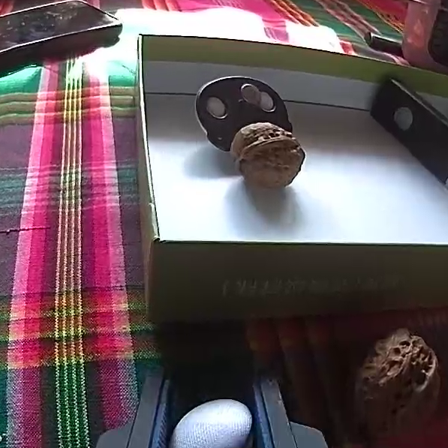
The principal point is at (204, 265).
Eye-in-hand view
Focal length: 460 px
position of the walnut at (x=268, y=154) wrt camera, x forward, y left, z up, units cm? 17.5, -2.3, 4.6
